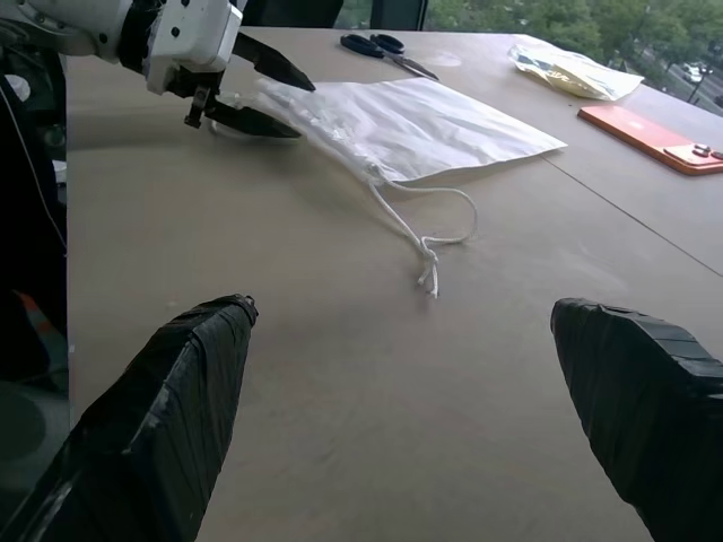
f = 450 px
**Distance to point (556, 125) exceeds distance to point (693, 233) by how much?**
~14 cm

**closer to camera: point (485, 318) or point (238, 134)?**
point (485, 318)

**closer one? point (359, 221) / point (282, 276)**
point (282, 276)

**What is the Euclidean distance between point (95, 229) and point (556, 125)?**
~44 cm

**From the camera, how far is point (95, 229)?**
~25 cm

